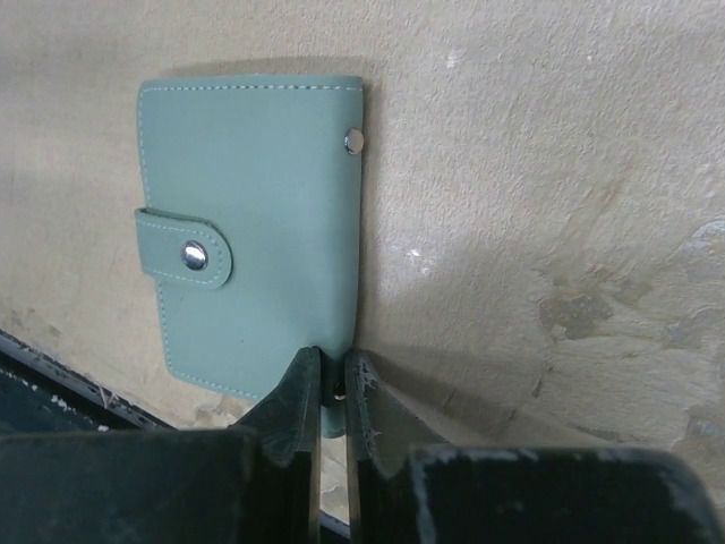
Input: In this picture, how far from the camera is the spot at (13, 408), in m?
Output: The spot at (13, 408) sits about 0.282 metres away.
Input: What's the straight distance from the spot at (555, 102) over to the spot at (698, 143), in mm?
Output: Somewhere around 29 millimetres.
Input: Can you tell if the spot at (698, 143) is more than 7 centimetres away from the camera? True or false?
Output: true
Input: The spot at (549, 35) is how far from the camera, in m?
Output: That's 0.107 metres.
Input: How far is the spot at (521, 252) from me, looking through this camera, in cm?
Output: Close to 12.2 centimetres.
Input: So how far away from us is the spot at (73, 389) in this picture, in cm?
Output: It's about 25.0 centimetres away.
